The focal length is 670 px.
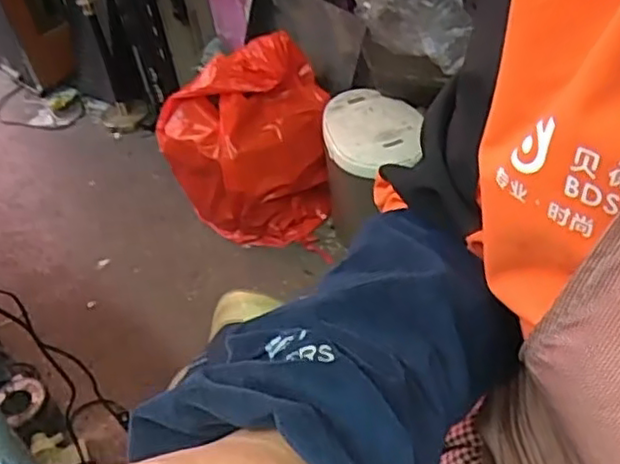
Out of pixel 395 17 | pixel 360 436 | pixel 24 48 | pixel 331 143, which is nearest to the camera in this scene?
pixel 360 436

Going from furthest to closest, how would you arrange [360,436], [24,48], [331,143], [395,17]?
[24,48] → [395,17] → [331,143] → [360,436]

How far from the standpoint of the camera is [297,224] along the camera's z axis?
1.659 meters

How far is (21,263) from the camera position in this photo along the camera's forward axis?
1715mm

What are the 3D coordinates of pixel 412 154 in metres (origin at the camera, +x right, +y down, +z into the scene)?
(0.205, -0.156, 1.340)

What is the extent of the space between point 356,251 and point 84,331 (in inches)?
52.36

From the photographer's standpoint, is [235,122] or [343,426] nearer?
[343,426]

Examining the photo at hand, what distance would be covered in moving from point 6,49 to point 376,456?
2374mm

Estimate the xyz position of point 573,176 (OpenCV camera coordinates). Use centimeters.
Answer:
(8.9, -1.9, 22.8)

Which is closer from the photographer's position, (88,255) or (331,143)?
(331,143)

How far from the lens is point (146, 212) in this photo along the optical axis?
178.3 cm

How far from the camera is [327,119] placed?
1447 mm

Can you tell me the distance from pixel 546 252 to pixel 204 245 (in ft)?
4.746

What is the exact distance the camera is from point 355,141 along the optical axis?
4.429ft

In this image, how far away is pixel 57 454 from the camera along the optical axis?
1.199 metres

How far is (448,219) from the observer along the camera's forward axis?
34.4 centimetres

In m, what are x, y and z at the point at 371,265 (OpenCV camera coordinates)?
(0.032, 0.017, 0.345)

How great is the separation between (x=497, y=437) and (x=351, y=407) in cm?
15.9

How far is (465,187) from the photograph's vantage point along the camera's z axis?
0.331 meters

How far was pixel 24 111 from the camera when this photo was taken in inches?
88.37

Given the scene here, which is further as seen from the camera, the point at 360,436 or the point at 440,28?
the point at 440,28

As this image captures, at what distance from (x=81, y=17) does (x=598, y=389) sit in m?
2.084

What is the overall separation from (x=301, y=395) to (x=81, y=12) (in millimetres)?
2029
